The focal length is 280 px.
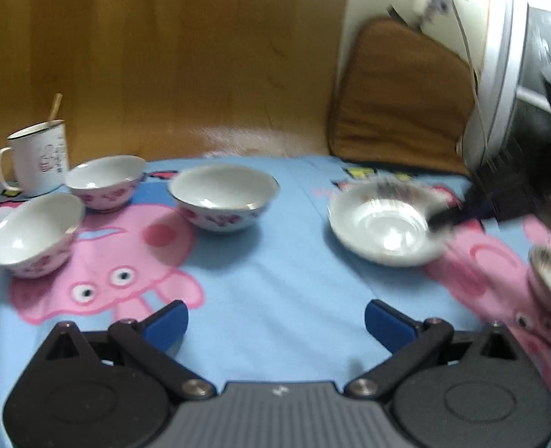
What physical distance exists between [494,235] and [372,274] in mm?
227

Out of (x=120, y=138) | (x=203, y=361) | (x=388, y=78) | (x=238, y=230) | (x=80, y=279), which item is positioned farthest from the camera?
(x=388, y=78)

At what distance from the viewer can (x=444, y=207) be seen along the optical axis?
214 mm

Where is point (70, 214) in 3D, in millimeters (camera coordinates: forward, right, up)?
(192, -172, 10)

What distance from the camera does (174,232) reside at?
233 millimetres

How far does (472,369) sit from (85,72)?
53.0 centimetres

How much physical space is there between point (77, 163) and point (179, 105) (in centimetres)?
19.1

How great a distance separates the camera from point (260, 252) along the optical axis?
0.222 meters

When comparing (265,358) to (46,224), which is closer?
(265,358)

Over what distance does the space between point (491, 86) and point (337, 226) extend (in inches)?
25.62

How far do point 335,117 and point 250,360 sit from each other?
45.4 cm

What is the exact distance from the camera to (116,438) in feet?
0.119

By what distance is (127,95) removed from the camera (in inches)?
14.73

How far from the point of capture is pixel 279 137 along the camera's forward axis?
0.476m

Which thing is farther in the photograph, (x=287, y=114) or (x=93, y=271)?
(x=287, y=114)

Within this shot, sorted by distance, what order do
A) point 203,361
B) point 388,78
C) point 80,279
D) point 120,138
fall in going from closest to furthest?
point 203,361 < point 80,279 < point 120,138 < point 388,78

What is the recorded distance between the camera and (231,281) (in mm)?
191

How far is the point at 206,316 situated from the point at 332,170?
0.307 meters

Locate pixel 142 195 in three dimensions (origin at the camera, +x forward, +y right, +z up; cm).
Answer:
(28.6, -14.7, 3.3)

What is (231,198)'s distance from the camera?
0.862ft

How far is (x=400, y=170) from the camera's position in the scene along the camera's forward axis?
447 mm

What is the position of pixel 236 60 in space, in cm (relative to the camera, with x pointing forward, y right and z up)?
(39.7, -6.3, 26.2)

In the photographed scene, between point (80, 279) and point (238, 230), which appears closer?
point (80, 279)
